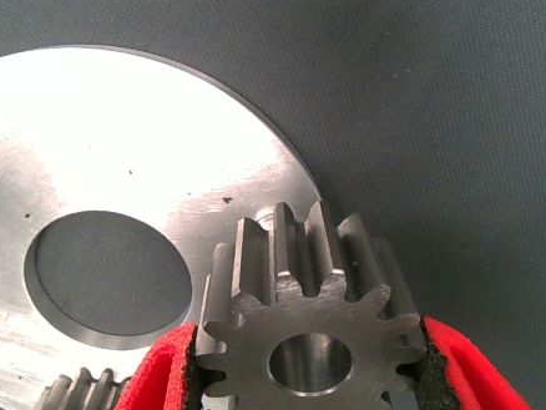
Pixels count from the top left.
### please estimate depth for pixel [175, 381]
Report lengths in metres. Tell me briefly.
Pixel [175, 381] lies at roughly 0.075 m from the camera.

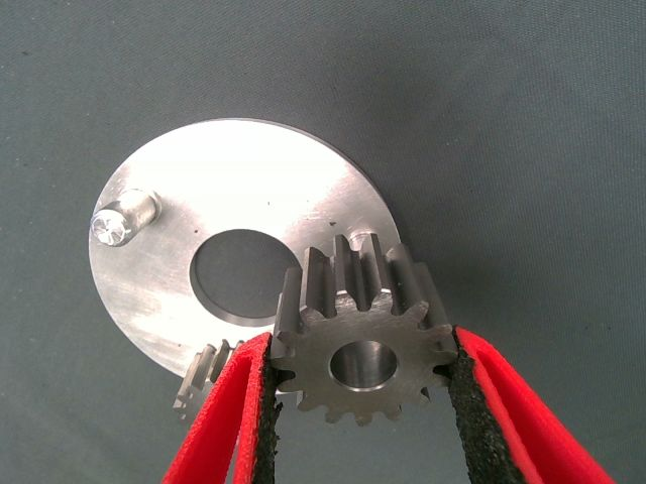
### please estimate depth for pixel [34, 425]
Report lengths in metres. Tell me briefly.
Pixel [34, 425] lies at roughly 0.219 m from the camera.

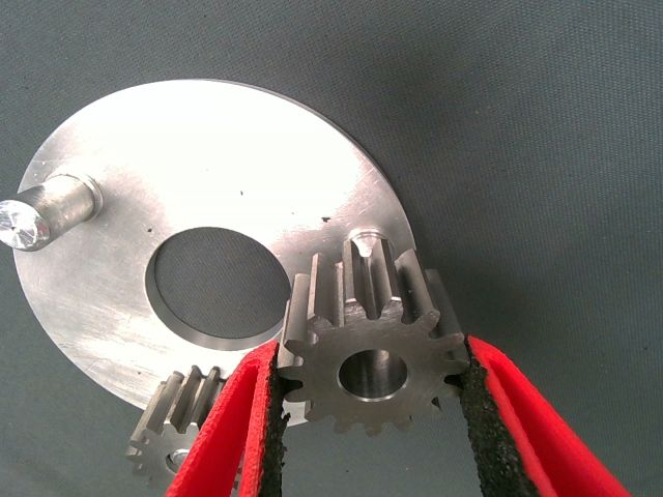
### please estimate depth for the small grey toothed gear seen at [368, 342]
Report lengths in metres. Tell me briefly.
The small grey toothed gear seen at [368, 342] lies at roughly 0.080 m from the camera.

